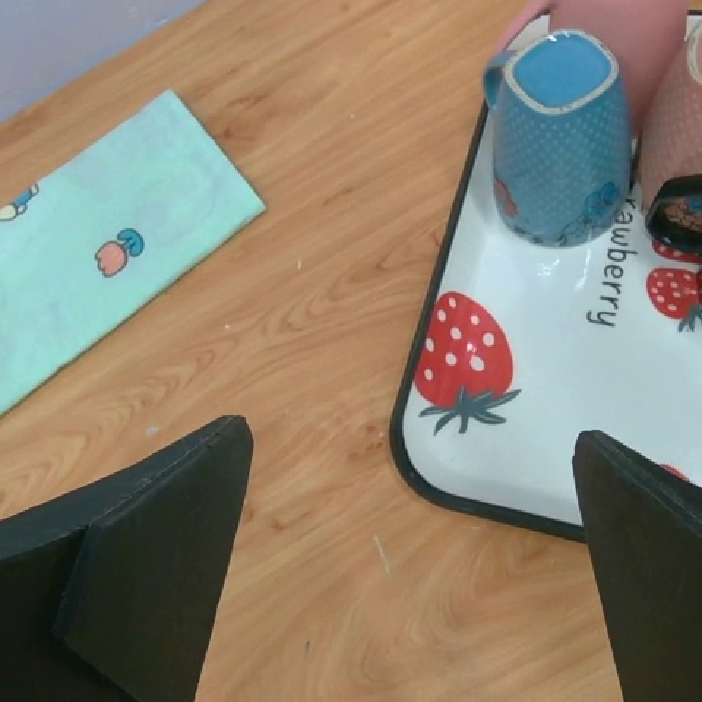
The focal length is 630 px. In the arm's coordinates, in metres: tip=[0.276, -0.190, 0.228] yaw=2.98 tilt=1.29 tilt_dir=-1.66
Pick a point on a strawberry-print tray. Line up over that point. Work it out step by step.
Strawberry-print tray: at (555, 354)
Where the gripper would land: (496, 548)
Error right in the image ≈ 0.037 m
Error up in the image ≈ 0.108 m
Image right, in the arm's axes = (cos(yaw), sin(yaw)) = (cos(2.98), sin(2.98)) = (-0.987, 0.161)
Image up, in the arm's axes = (-sin(yaw), cos(yaw)) = (-0.161, -0.987)
Move = error right × image right + error up × image up = 0.037 × (-0.987, 0.161) + 0.108 × (-0.161, -0.987) = (-0.054, -0.101) m
Target = tip + move = (0.276, -0.190) + (-0.054, -0.101) = (0.222, -0.291) m
Length of the move = √((-0.054)² + (-0.101)²) = 0.115 m
Lined up before the move (within 0.02 m)? 0.115 ≥ 0.02, so no
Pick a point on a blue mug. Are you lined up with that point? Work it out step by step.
Blue mug: at (555, 95)
Where the gripper would land: (496, 548)
Error right in the image ≈ 0.046 m
Error up in the image ≈ 0.198 m
Image right, in the arm's axes = (cos(yaw), sin(yaw)) = (cos(2.98), sin(2.98)) = (-0.987, 0.161)
Image up, in the arm's axes = (-sin(yaw), cos(yaw)) = (-0.161, -0.987)
Move = error right × image right + error up × image up = 0.046 × (-0.987, 0.161) + 0.198 × (-0.161, -0.987) = (-0.077, -0.188) m
Target = tip + move = (0.276, -0.190) + (-0.077, -0.188) = (0.199, -0.378) m
Length of the move = √((-0.077)² + (-0.188)²) = 0.203 m
Lined up (within 0.02 m)? 0.203 ≥ 0.02, so no
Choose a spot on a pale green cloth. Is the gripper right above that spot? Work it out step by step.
Pale green cloth: at (3, 307)
Where the gripper would land: (496, 548)
Error right in the image ≈ -0.354 m
Error up in the image ≈ 0.168 m
Image right, in the arm's axes = (cos(yaw), sin(yaw)) = (cos(2.98), sin(2.98)) = (-0.987, 0.161)
Image up, in the arm's axes = (-sin(yaw), cos(yaw)) = (-0.161, -0.987)
Move = error right × image right + error up × image up = -0.354 × (-0.987, 0.161) + 0.168 × (-0.161, -0.987) = (0.322, -0.223) m
Target = tip + move = (0.276, -0.190) + (0.322, -0.223) = (0.598, -0.413) m
Length of the move = √(0.322² + (-0.223)²) = 0.392 m
Lined up (within 0.02 m)? 0.392 ≥ 0.02, so no
